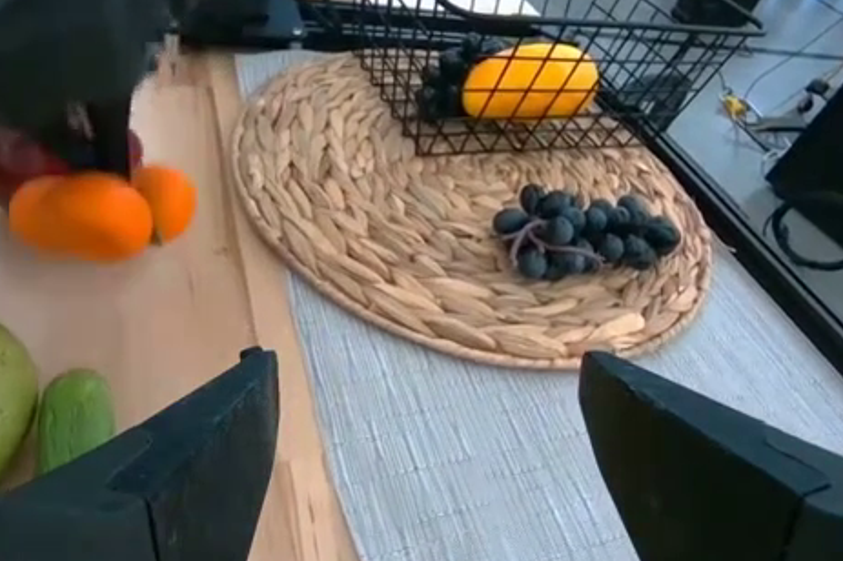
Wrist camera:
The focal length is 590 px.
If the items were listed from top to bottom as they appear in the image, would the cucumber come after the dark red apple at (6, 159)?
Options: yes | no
yes
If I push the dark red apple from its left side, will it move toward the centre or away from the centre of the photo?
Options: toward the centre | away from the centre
toward the centre
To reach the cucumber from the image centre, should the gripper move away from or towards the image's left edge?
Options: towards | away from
towards
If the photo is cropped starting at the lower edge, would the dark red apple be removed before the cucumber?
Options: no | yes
no
